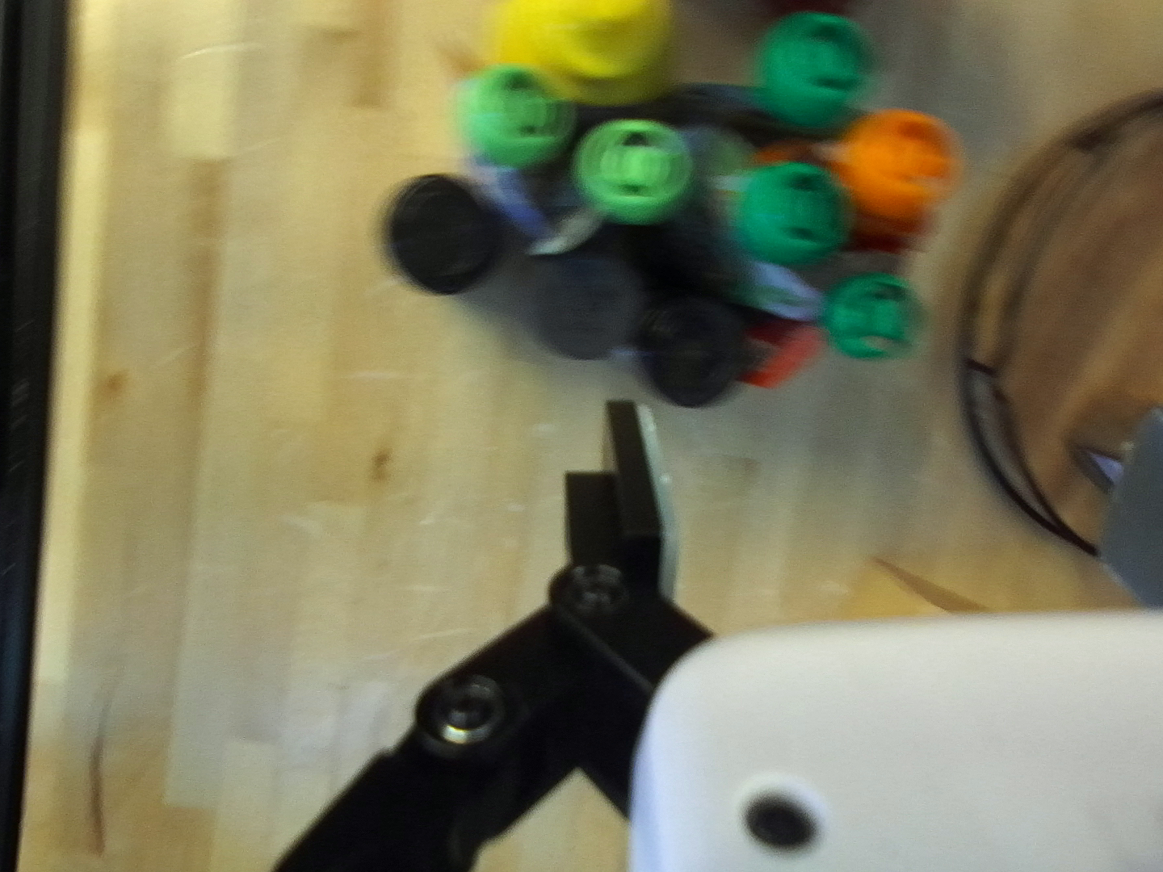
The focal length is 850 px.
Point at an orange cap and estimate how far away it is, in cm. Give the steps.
Pixel: (897, 170)
Endpoints: (849, 196), (957, 152)
Apparent size = sqrt((957 - 849)^2 + (196 - 152)^2) = 117 px
Physical size ≈ 3.6 cm
Distance = focal length * physical size / apparent size = 850 * 3.6 / 117 = 26.2 cm
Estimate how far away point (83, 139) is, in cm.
40.1
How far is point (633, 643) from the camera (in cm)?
10.6
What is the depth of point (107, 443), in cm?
42.6
